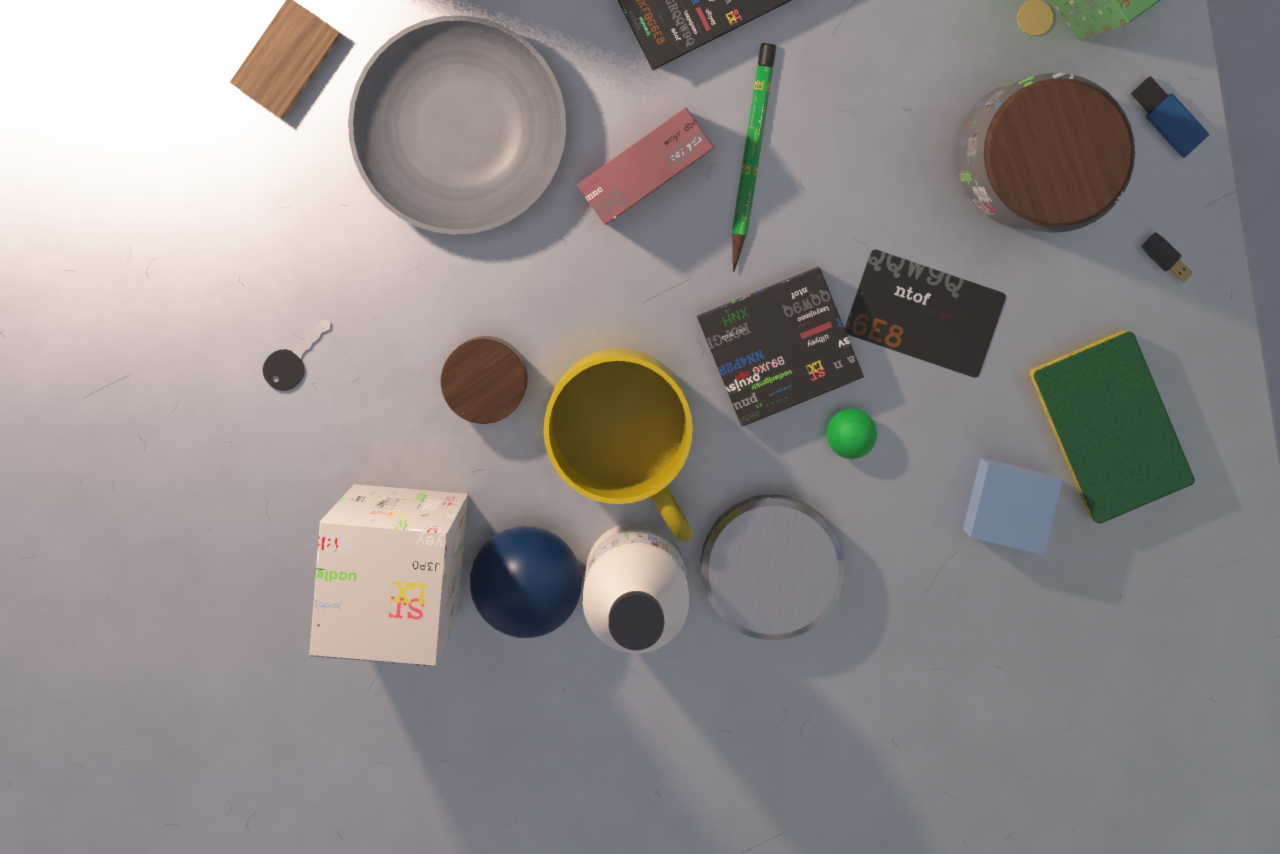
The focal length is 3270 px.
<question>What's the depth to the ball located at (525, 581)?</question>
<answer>1.91 metres</answer>
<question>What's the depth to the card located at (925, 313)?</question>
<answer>1.96 metres</answer>
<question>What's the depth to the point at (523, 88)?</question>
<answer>1.94 metres</answer>
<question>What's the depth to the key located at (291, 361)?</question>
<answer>1.96 metres</answer>
